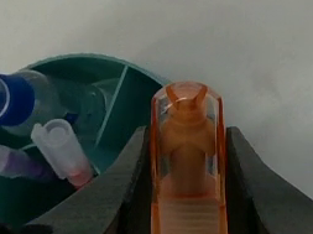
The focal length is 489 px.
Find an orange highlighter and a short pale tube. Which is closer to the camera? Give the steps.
Orange highlighter: at (188, 203), depth ≈ 14.2 cm
Short pale tube: at (58, 145), depth ≈ 18.1 cm
Depths: 14.2 < 18.1
Closer to the camera: orange highlighter
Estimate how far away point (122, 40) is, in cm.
34.1
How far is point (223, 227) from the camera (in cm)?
14.6
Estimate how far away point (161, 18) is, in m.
0.338
